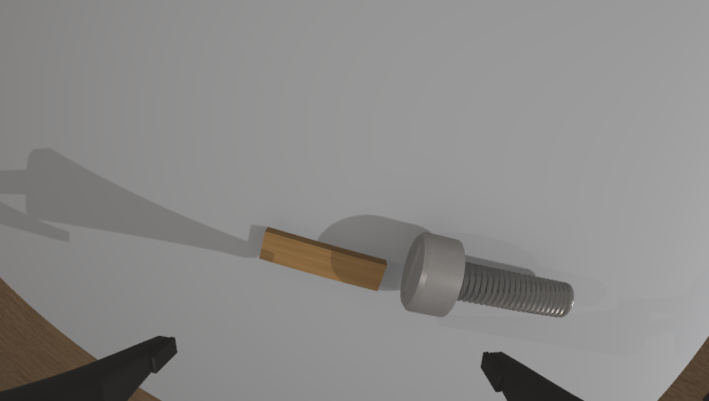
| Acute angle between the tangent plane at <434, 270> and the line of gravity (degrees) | 60 degrees |
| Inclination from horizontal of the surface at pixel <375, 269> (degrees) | 0 degrees |
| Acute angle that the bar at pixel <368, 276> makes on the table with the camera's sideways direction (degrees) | 16 degrees |
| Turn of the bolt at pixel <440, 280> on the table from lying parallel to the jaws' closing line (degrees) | 13 degrees |
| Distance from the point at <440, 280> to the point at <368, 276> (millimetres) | 44 millimeters |
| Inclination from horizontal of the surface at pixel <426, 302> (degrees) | 17 degrees |
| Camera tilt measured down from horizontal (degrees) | 75 degrees |
